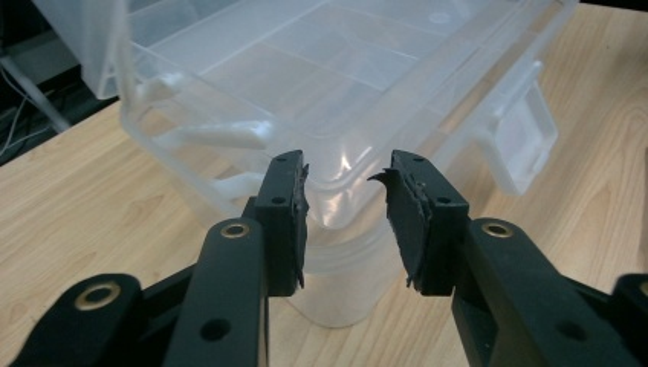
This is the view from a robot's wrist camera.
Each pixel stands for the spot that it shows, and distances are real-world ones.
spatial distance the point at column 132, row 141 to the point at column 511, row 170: 14 inches.
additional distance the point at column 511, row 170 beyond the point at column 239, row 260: 5 inches.
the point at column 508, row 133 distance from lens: 7 inches.
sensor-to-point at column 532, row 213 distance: 10 inches.
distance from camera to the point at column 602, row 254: 9 inches.
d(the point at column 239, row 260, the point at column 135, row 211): 10 inches.
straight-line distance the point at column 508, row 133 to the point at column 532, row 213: 4 inches.
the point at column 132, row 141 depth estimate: 14 inches.
